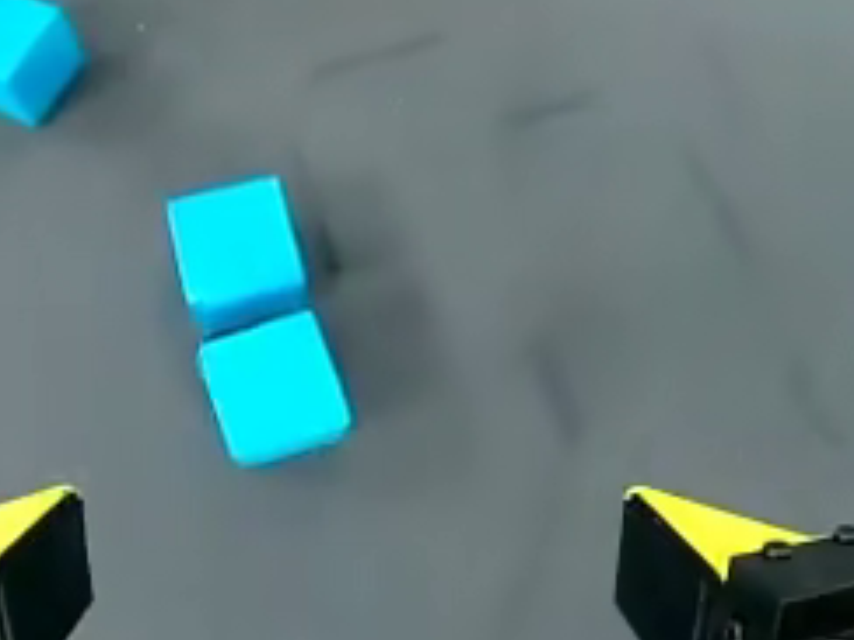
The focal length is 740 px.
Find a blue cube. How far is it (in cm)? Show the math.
Location: (274, 386)
Opposite edges: (214, 411), (337, 370)
Apparent size = √((337 - 214)² + (411 - 370)²) = 130 px
True size ≈ 3.1 cm
Depth = focal length × true size / apparent size = 740 × 3.1 / 130 = 17.6 cm
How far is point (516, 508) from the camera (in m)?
0.196
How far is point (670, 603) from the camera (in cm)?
8.3
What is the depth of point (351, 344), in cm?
20.9
